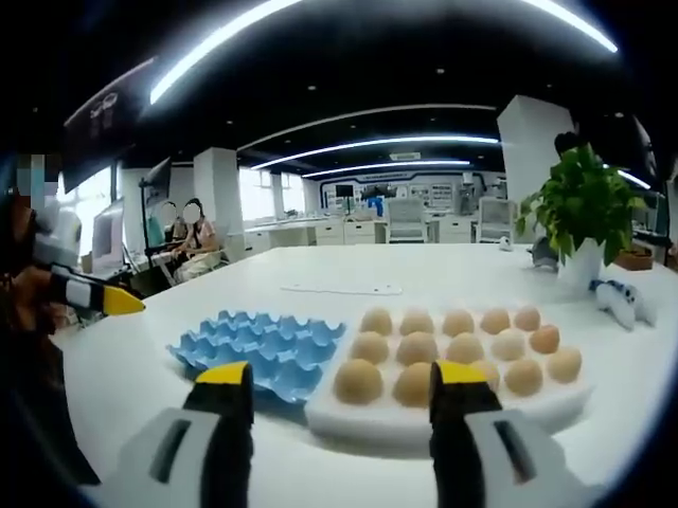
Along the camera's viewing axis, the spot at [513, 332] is 7.3 inches out.
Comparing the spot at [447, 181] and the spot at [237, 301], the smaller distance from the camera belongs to the spot at [237, 301].
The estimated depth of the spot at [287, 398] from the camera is 6.8 inches.
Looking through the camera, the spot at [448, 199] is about 204.1 inches away.
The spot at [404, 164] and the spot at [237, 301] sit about 222.0 inches from each other.
